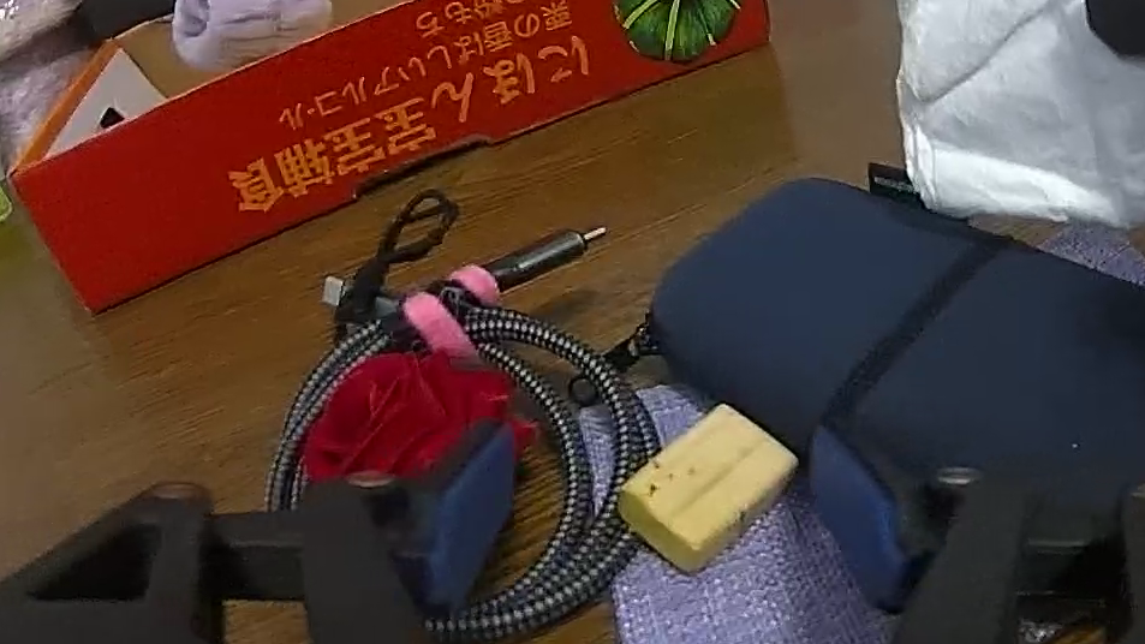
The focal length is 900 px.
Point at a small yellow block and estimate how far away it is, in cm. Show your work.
Pixel: (717, 476)
Opposite edges: (667, 446), (747, 526)
Size in pixels = √((747 − 667)² + (526 − 446)²) = 113 px
Physical size ≈ 2.3 cm
Distance = focal length × physical size ÷ size in pixels = 900 × 2.3 ÷ 113 = 18.3 cm
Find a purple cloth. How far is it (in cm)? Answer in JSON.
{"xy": [777, 612], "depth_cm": 15.4}
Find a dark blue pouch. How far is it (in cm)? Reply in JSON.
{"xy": [892, 340], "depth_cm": 17.2}
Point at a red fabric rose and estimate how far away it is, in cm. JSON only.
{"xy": [398, 411], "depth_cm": 17.8}
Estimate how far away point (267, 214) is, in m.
0.335
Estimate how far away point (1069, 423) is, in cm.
14.2
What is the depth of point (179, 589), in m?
0.072
